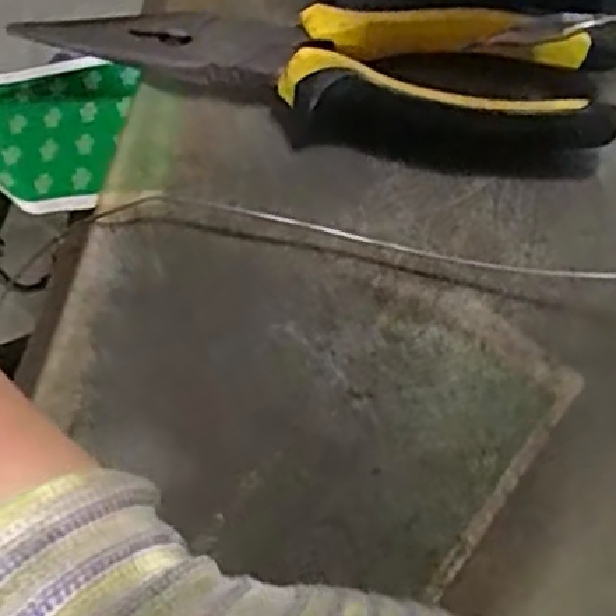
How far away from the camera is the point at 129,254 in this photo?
0.874 feet

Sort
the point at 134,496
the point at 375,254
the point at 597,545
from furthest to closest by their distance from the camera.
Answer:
the point at 375,254 > the point at 597,545 > the point at 134,496

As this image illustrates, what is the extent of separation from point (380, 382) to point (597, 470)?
0.067 meters

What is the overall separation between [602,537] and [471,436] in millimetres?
46

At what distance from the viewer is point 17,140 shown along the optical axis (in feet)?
0.957

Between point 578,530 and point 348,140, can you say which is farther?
point 348,140

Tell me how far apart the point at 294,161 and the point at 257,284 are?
0.046m

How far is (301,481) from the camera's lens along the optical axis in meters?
0.248

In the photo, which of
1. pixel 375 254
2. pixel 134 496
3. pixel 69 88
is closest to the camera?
pixel 134 496

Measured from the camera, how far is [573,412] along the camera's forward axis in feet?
0.845

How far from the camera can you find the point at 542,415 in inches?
10.13

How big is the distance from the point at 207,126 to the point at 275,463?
0.368 feet

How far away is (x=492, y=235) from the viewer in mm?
277

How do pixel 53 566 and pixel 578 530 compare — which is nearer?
pixel 53 566

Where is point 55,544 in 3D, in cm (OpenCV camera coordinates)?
(-4.3, 4.0, 15.2)

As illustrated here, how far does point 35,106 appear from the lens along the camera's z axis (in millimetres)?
298

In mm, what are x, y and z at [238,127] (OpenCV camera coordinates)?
(-23, -59, 287)

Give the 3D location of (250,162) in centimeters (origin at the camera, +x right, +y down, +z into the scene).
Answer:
(-1.9, -4.7, 28.5)

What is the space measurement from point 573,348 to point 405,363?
0.052 m

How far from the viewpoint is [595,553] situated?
0.245 m

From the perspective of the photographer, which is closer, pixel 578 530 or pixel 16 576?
pixel 16 576

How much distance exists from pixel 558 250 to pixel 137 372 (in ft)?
0.445

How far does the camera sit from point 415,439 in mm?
253
